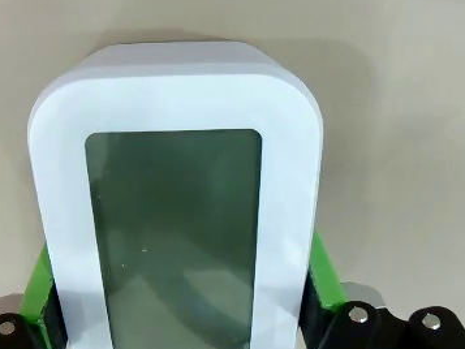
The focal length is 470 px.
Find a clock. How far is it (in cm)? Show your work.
Position in the image: (173, 223)
Edge pixels: (44, 232), (312, 226)
Span in pixels = √((312 − 44)² + (232 − 226)²) = 268 px
Real span ≈ 6.7 cm
Distance from the camera = focal length × real span ÷ span in pixels = 470 × 6.7 ÷ 268 = 11.8 cm
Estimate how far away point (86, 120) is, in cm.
10.4
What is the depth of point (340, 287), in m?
0.114
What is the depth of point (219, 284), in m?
0.119
